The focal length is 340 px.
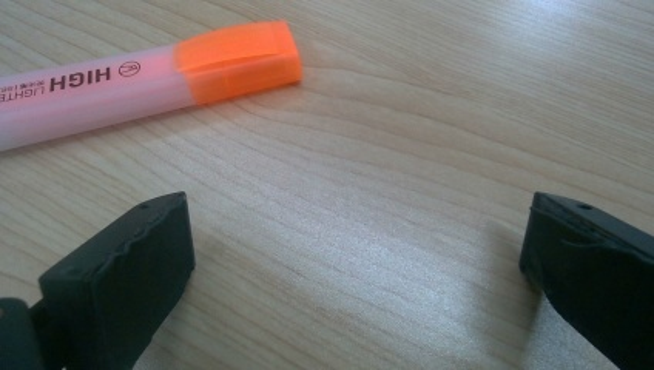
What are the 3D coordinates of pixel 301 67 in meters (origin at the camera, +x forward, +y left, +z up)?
(0.119, 0.009, 0.042)

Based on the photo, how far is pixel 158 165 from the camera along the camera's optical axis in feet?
0.366

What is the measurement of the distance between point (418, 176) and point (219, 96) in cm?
7.4

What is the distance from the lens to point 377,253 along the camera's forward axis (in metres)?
0.098

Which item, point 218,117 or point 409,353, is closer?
point 409,353

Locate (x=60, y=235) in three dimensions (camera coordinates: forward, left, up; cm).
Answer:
(10.0, 8.0, -1.5)

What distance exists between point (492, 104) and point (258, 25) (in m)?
0.090

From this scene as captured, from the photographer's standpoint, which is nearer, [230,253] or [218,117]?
[230,253]

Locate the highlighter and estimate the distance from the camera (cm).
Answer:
[145, 79], 11.0 cm

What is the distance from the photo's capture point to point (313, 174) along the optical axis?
0.360 feet

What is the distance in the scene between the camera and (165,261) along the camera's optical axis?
0.070 meters

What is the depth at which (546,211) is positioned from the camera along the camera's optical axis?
7.5 centimetres

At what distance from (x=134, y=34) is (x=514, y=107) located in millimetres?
154

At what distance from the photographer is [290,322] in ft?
0.296

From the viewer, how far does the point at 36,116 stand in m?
0.105

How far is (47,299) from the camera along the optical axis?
1.92 inches

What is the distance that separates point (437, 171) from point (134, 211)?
0.285ft

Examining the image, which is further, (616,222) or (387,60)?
(387,60)
